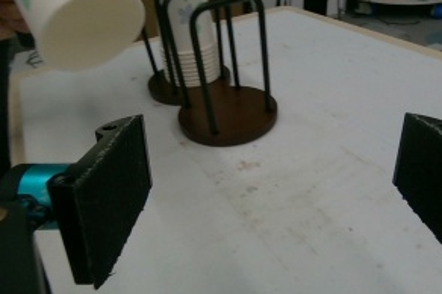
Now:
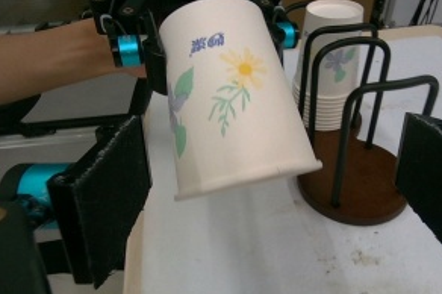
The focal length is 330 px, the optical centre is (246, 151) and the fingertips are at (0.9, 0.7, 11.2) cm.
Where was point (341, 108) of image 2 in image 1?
[204, 60]
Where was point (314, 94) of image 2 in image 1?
[174, 51]
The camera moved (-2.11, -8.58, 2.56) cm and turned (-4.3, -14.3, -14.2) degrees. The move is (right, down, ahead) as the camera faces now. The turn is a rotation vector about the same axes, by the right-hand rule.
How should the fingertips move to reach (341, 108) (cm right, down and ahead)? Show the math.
Same point in image 1: (204, 60)
Lens distortion: small
Corrected for the turn = (204, 60) rotated by (4.3, 14.3, 14.2) degrees = (314, 35)
Disparity in y = 35 − 108 = -73 px
Pixels from centre = 35 − 151 = -116 px
Depth = (focal length × move down − pixels from centre × move ahead) / disparity = (330 × (-8.58) − (-116) × 2.56) / (-73) = (-2831.4 − (-296.96)) / (-73) = -2534.44 / (-73) = 34.7 cm
Right of the camera = (x − centre x) × depth / focal length = (341 − 246) × 34.7 / 330 = 10.0 cm
Down from the camera = (y − centre y) × depth / focal length = (108 − 151) × 34.7 / 330 = -4.5 cm
Offset = (right, down, depth) − fingertips = (10.0, -4.5, 34.7) − (0.9, 0.7, 11.2) = (9.1, -5.2, 23.5) cm
If I closed now, would that point be between the fingertips? no
